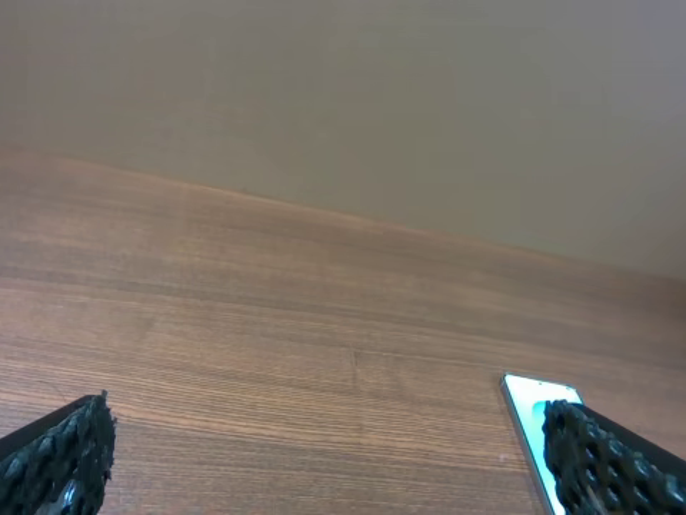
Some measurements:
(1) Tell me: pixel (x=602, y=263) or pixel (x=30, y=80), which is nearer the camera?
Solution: pixel (x=30, y=80)
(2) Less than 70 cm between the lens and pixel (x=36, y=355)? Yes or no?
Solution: Yes
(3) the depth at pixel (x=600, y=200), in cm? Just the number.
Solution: 65.6
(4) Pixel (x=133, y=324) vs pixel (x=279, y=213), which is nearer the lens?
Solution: pixel (x=133, y=324)
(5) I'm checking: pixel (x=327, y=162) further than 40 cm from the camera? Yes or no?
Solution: Yes
